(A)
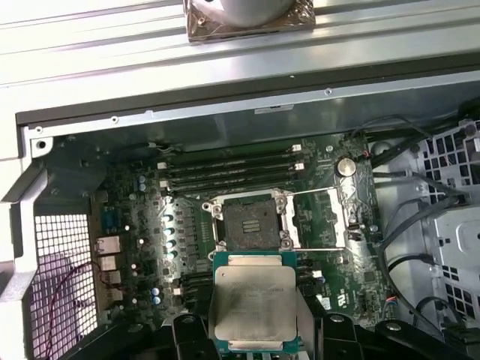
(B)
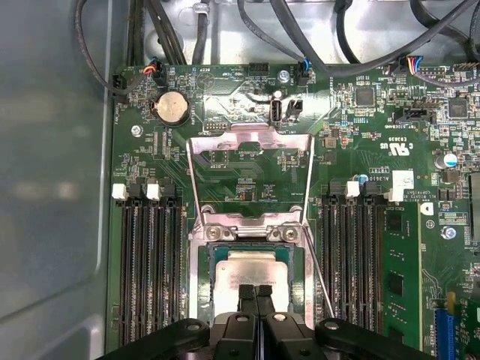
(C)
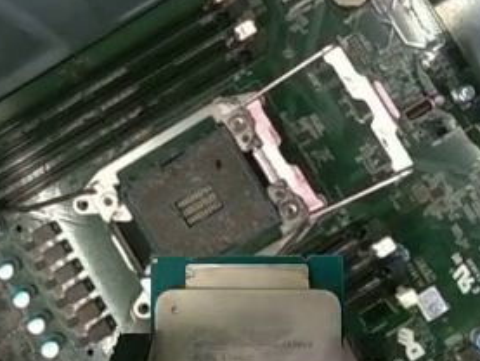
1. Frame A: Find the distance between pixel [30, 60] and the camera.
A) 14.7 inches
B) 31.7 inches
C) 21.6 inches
A
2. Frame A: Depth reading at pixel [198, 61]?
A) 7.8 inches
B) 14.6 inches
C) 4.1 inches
B
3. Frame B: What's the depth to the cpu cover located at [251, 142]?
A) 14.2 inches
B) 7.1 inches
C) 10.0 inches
B
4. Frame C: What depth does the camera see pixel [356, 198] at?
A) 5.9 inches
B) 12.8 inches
B
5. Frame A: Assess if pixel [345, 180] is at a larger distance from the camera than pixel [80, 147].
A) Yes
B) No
A
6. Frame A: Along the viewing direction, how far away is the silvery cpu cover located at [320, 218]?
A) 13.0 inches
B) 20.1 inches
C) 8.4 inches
A
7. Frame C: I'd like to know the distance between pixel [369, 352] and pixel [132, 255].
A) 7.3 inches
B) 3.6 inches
A
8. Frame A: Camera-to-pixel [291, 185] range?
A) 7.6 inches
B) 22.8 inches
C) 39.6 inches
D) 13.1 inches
D
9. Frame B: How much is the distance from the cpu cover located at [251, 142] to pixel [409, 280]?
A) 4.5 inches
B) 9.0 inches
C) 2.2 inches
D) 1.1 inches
A
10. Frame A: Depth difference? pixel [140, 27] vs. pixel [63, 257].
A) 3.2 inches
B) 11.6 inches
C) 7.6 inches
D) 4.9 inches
D
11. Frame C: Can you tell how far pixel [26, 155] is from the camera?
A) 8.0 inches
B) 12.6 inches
B
